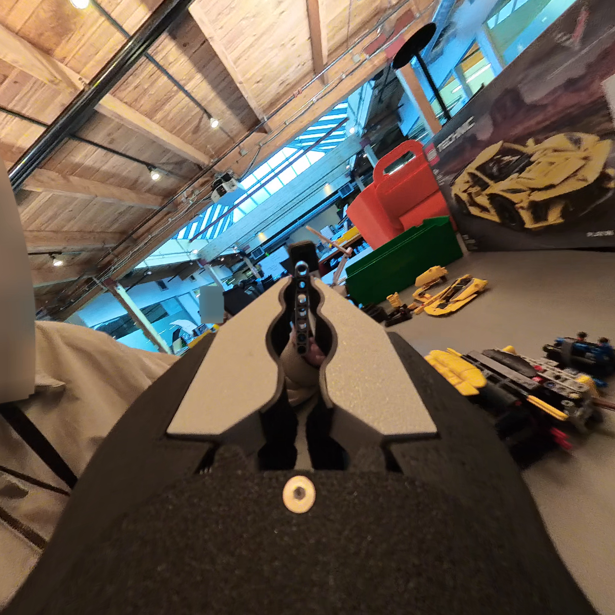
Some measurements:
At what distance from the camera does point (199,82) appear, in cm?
342.0 centimeters
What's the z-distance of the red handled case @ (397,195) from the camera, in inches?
32.3 inches
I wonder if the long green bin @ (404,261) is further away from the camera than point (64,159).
no
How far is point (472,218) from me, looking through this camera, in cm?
56.1 centimeters
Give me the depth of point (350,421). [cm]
6.7 centimeters
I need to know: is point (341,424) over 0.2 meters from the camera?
no
